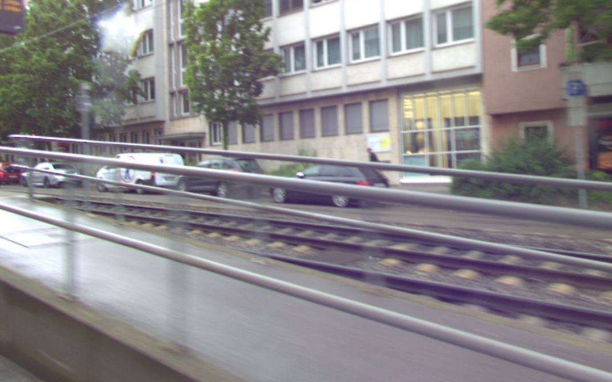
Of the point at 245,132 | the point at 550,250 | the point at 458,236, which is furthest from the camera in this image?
the point at 245,132

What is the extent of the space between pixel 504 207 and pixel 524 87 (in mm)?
5680

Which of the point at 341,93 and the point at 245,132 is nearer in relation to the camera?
the point at 341,93

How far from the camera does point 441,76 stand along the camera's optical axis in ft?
73.1

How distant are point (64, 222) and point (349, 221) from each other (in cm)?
910

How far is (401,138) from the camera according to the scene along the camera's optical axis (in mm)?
24612

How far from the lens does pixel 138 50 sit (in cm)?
3344

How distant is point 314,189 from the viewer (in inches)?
739

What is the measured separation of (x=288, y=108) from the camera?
29.2m

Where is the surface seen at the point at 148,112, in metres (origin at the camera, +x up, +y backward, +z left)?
(5.03, -37.50, 10.32)

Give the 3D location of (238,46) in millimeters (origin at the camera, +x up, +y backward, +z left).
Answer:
(6802, -27204, 3234)

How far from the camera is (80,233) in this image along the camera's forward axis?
6.07 metres

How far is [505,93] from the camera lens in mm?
20596

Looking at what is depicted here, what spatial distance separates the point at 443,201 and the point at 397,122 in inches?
251

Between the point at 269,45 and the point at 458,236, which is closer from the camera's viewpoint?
the point at 458,236

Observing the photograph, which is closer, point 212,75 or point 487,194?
point 487,194

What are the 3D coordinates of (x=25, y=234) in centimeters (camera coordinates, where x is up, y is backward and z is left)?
(-42, -596, 284)

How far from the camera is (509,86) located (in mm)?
20470

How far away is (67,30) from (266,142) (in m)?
13.3

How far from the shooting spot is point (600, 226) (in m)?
13.3

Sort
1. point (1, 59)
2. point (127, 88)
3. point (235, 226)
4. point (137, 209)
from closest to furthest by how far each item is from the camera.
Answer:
1. point (235, 226)
2. point (137, 209)
3. point (127, 88)
4. point (1, 59)

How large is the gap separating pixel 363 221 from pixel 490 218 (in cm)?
363

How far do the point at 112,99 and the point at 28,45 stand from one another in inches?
401
